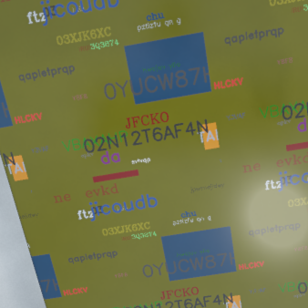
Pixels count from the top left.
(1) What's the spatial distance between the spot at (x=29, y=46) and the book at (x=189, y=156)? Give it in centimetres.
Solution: 7.7 centimetres.
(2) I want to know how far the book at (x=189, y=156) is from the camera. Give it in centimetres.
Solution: 19.4 centimetres.
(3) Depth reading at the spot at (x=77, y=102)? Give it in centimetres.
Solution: 19.0 centimetres.
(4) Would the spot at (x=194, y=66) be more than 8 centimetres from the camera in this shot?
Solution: Yes.
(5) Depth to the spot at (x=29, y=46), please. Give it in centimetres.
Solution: 18.5 centimetres.
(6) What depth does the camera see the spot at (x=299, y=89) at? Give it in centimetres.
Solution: 18.5 centimetres.
